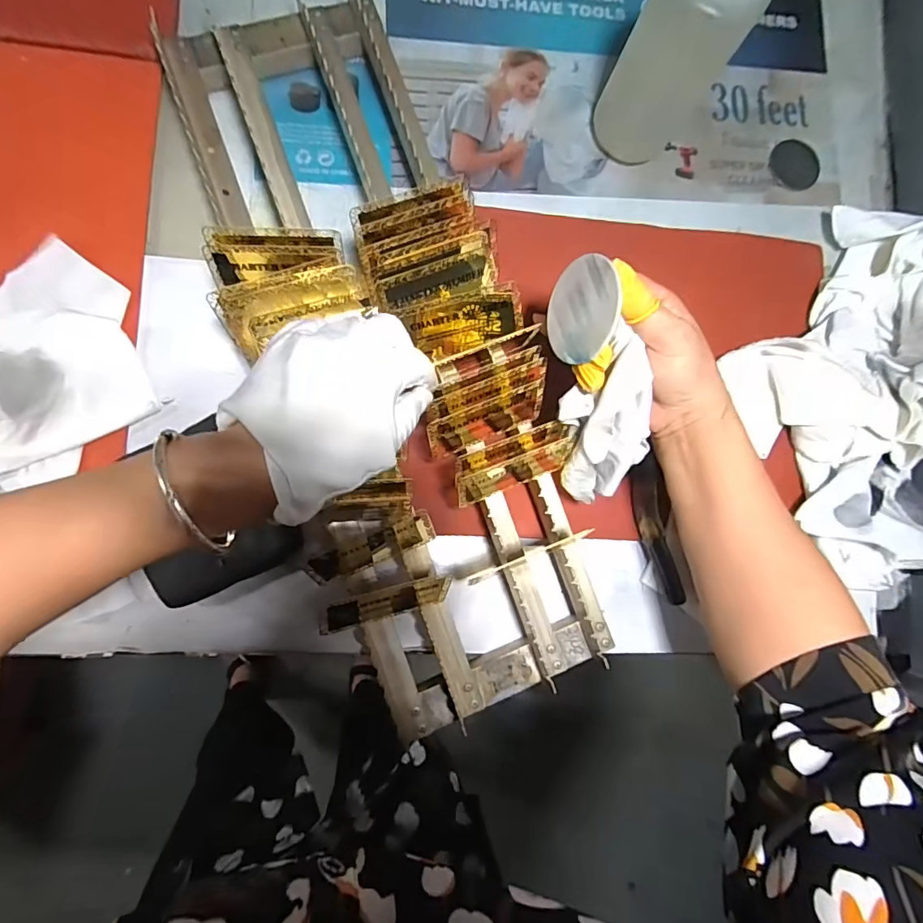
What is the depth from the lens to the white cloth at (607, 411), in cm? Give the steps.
Opposite edges: (618, 326), (618, 487)
Physical span across the line of sight ~ 10.7 cm
Apparent span = 487 - 326 = 161 px
Focal length ~ 480 px
Depth = focal length * physical span / apparent span = 480 * 10.7 / 161 = 31.9 cm
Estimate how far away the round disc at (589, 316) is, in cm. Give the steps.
Opposite edges: (584, 254), (584, 364)
Physical span across the line of sight ~ 6.6 cm
Apparent span = 364 - 254 = 110 px
Depth = focal length * physical span / apparent span = 480 * 6.6 / 110 = 28.8 cm
